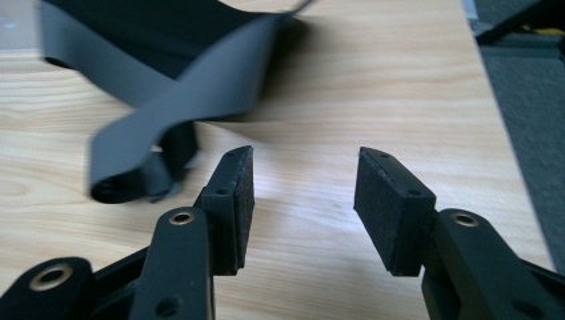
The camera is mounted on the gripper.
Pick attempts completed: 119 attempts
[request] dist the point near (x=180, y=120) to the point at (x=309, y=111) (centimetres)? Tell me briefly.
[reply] Straight line: 9.0 centimeters.
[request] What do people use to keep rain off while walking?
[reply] An umbrella or raincoat
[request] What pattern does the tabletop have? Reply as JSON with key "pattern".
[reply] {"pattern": "wood grain"}
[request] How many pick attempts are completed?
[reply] 119 pick attempts have been completed.
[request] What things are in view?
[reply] Gripper jaws, a dark curled object, a tabletop, the floor
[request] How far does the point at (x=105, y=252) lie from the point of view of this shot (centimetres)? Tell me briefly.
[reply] Roughly 15.1 centimeters.
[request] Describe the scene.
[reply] A pair of black gripper jaws is open above a pale tabletop. A blurry dark grey and black object with a curled end rests at the upper left. A dark floor shows past the table's edge on the right.
